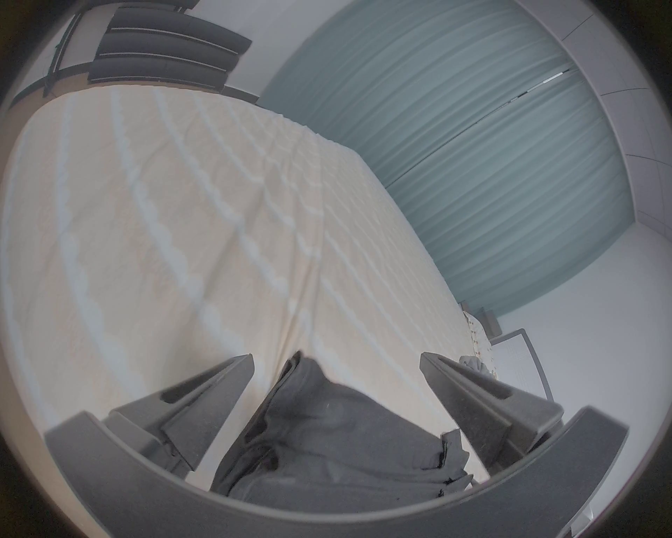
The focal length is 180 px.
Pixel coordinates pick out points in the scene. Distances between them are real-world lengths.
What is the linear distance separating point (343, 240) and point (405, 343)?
241 millimetres

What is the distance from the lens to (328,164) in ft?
1.733

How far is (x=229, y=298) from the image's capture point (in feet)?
0.475

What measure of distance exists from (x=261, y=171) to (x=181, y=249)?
19.2 cm

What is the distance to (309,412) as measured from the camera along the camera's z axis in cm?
12.7

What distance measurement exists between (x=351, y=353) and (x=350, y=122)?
1.691 meters

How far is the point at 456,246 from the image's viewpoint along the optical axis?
1384 mm

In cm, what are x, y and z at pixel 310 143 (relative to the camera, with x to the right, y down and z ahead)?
(-8.2, -40.5, 51.1)

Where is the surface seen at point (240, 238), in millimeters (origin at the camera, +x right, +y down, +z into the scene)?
(-101, -33, 178)

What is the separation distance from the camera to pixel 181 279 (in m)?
0.117

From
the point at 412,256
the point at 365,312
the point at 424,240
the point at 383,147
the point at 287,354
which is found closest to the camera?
the point at 287,354

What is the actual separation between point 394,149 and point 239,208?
1.489 m

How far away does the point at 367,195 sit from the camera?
2.215ft

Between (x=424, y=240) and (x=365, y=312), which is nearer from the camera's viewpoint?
(x=365, y=312)

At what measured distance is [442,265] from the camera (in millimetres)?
1500

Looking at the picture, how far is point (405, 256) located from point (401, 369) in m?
0.439

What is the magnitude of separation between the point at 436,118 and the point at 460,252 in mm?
1109

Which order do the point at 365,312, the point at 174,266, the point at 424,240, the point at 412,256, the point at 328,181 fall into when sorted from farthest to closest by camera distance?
the point at 424,240
the point at 412,256
the point at 328,181
the point at 365,312
the point at 174,266

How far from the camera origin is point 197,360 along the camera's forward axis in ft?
0.337

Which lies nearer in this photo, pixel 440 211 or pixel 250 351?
pixel 250 351

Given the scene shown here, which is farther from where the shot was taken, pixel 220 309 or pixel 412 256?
pixel 412 256

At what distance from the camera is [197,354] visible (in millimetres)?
105

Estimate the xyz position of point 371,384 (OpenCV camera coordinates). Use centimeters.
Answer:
(4.8, 15.6, 21.9)
